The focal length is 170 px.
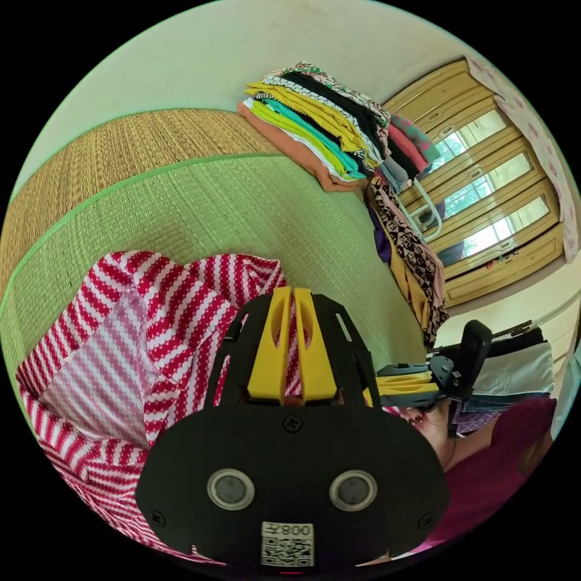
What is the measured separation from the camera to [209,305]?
6.02 inches

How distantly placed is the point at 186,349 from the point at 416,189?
151.8 centimetres

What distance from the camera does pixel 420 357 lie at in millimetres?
390

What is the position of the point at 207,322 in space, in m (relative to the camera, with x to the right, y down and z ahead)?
(-0.083, 0.026, 0.150)

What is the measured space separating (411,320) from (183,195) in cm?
58.6

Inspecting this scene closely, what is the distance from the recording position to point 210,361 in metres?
0.143

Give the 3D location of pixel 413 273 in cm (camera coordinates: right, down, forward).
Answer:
(37.1, -6.8, 44.9)

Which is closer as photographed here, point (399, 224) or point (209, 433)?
point (209, 433)

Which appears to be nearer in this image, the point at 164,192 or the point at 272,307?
the point at 272,307

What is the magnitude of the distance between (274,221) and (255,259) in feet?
0.288

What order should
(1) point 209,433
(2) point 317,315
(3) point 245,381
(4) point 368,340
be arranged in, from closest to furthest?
(1) point 209,433 → (3) point 245,381 → (2) point 317,315 → (4) point 368,340

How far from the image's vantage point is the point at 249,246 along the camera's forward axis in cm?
21.0

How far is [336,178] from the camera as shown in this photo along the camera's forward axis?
0.356m

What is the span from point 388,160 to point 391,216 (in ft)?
1.705

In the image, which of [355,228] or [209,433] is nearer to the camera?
[209,433]

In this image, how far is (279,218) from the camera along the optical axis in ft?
0.844

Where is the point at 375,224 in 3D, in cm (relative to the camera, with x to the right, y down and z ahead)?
(26.1, -22.5, 48.2)

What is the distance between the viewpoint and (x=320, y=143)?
289 mm

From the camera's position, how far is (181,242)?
16.0 cm

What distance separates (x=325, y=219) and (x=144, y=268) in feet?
1.065

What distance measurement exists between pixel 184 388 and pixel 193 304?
78mm

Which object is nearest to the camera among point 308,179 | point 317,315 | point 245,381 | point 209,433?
point 209,433

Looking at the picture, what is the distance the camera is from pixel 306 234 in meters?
0.282
